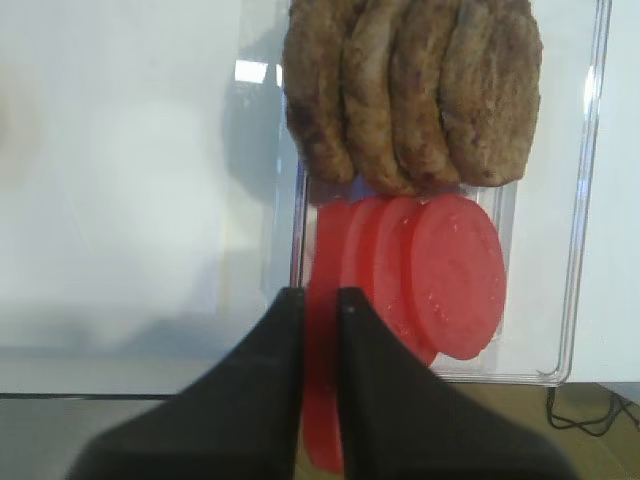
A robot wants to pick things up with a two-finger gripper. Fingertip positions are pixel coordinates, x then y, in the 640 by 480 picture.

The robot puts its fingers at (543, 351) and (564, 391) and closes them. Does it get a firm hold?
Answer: Yes

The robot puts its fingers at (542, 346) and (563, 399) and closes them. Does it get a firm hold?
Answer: Yes

